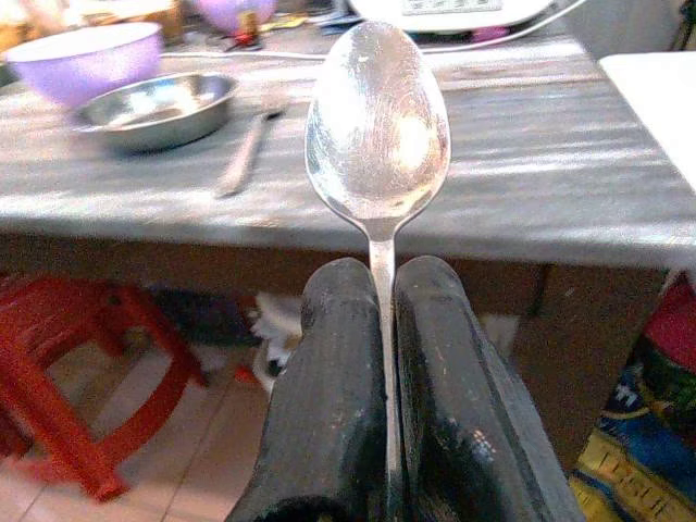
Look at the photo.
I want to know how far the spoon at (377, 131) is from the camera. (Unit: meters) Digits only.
0.116
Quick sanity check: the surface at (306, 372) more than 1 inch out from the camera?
yes
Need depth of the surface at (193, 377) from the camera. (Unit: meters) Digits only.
1.009
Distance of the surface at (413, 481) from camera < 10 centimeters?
yes
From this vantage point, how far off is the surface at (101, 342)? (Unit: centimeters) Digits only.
101.4
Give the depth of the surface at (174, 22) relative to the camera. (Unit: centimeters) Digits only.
65.3
